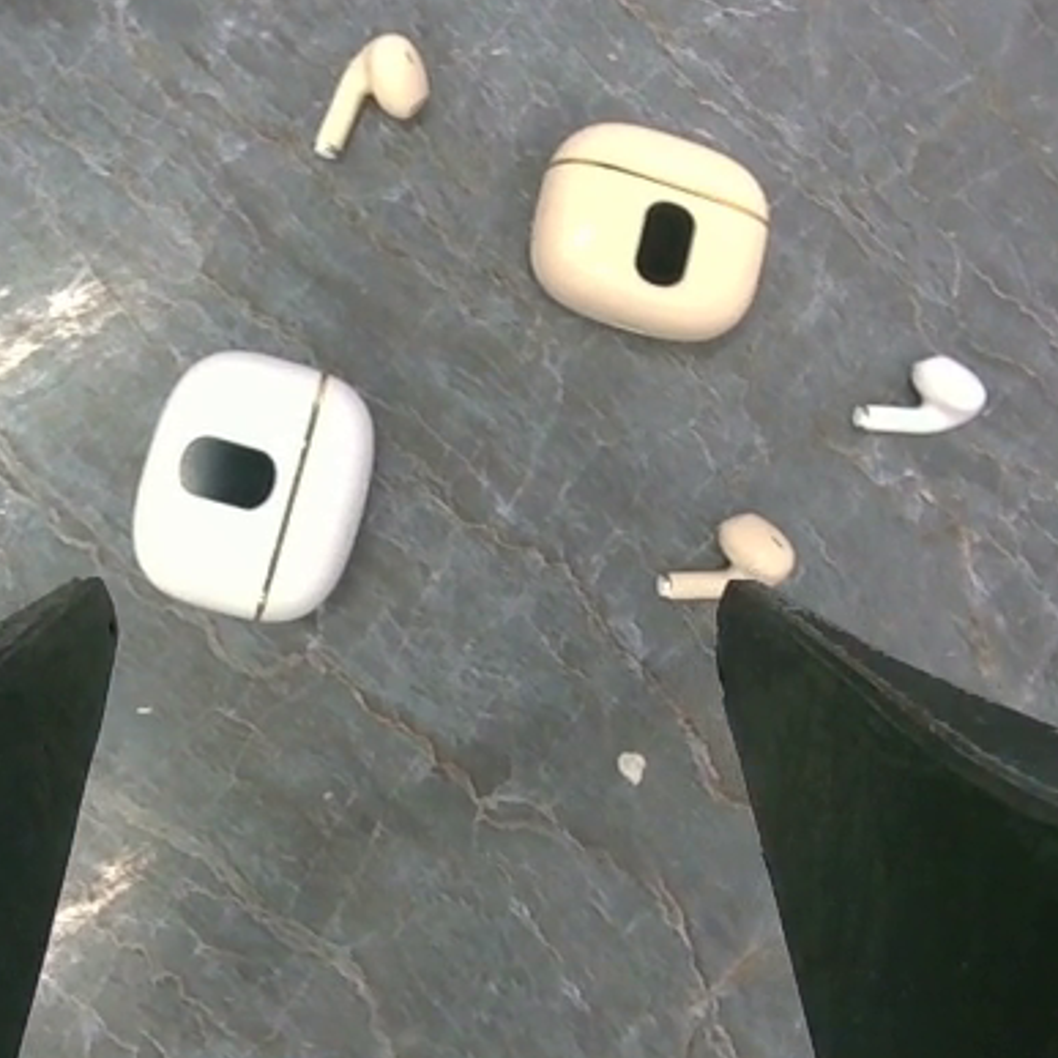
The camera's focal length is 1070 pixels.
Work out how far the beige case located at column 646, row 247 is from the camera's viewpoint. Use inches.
Approximately 9.2 inches.

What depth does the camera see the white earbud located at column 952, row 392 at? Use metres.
0.258 metres or so.

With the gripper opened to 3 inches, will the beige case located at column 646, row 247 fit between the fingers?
yes

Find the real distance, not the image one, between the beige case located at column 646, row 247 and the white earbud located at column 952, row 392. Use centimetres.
About 8.9 centimetres apart.

